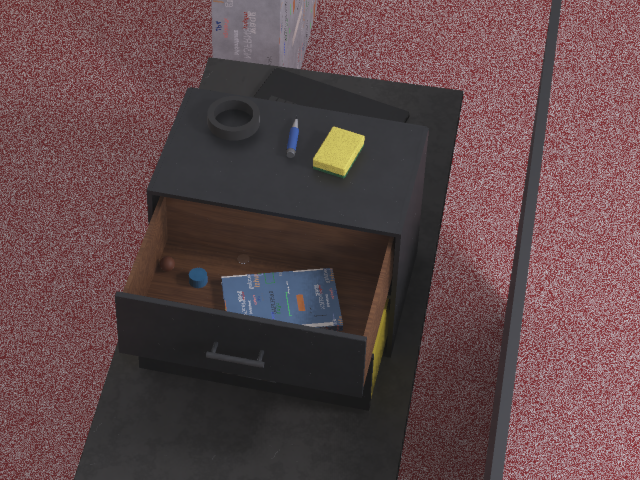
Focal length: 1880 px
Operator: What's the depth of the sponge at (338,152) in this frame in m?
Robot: Approximately 3.54m
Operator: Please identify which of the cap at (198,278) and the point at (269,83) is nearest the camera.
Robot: The cap at (198,278)
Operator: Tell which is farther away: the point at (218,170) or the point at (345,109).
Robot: The point at (345,109)
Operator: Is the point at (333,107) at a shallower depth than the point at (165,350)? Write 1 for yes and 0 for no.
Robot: 0
